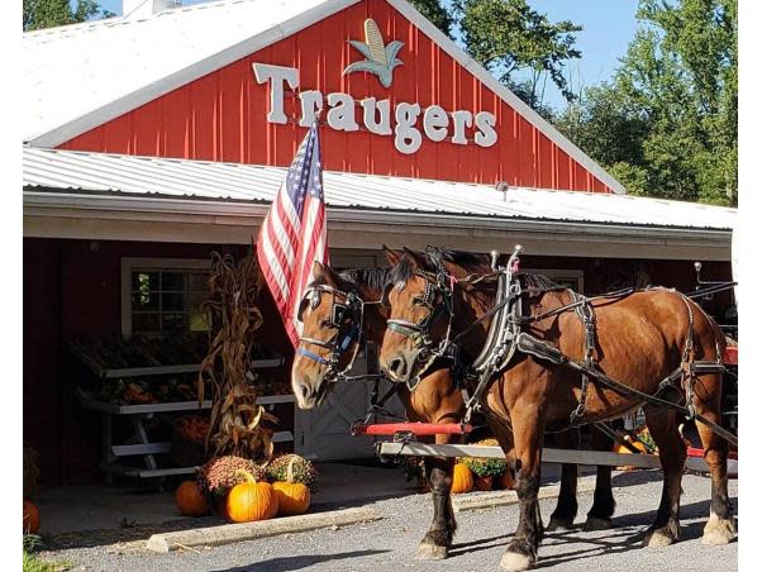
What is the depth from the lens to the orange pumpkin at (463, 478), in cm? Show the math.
Opposite edges: (462, 462), (462, 493)
Actual size across the view ≈ 29.1 cm
Size in the image = 493 - 462 = 31 px
Focal length ≈ 1250 px
Depth = focal length * actual size / size in the image = 1250 * 29.1 / 31 = 1173.4 cm
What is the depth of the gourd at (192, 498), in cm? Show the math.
Opposite edges: (191, 480), (191, 516)
Actual size across the view ≈ 31.5 cm
Size in the image = 516 - 480 = 36 px
Depth = focal length * actual size / size in the image = 1250 * 31.5 / 36 = 1093.8 cm
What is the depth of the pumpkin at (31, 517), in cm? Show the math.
Opposite edges: (31, 501), (31, 534)
Actual size across the view ≈ 25.9 cm
Size in the image = 534 - 501 = 33 px
Depth = focal length * actual size / size in the image = 1250 * 25.9 / 33 = 981.1 cm
